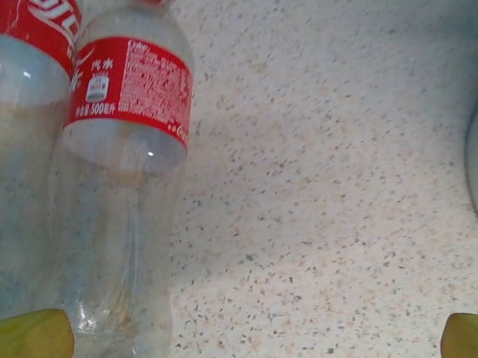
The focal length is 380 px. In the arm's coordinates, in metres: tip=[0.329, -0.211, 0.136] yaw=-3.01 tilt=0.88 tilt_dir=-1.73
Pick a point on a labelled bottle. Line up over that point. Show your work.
Labelled bottle: pixel (121, 147)
Spot straight below the gripper: (183, 332)
Gap right in the picture ≈ -0.042 m
Gap up in the picture ≈ 0.083 m
Picture right, in the arm's axes = (cos(yaw), sin(yaw)) = (cos(-3.01), sin(-3.01)) = (-0.991, -0.131)
Picture up, in the arm's axes = (-sin(yaw), cos(yaw)) = (0.131, -0.991)
Move = gap right × picture right + gap up × picture up = -0.042 × (-0.991, -0.131) + 0.083 × (0.131, -0.991) = (0.052, -0.077) m
Target = tip + move = (0.329, -0.211) + (0.052, -0.077) = (0.381, -0.288) m
Distance to move = √(0.052² + (-0.077)²) = 0.093 m
Lined up before the move (within 0.02 m)? 0.093 ≥ 0.02, so no
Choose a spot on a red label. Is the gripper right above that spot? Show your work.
Red label: pixel (128, 80)
Spot straight below the gripper: (183, 332)
Gap right in the picture ≈ -0.043 m
Gap up in the picture ≈ 0.109 m
Picture right, in the arm's axes = (cos(yaw), sin(yaw)) = (cos(-3.01), sin(-3.01)) = (-0.991, -0.131)
Picture up, in the arm's axes = (-sin(yaw), cos(yaw)) = (0.131, -0.991)
Move = gap right × picture right + gap up × picture up = -0.043 × (-0.991, -0.131) + 0.109 × (0.131, -0.991) = (0.057, -0.102) m
Target = tip + move = (0.329, -0.211) + (0.057, -0.102) = (0.386, -0.313) m
Distance to move = √(0.057² + (-0.102)²) = 0.117 m
Lined up (within 0.02 m)? 0.117 ≥ 0.02, so no
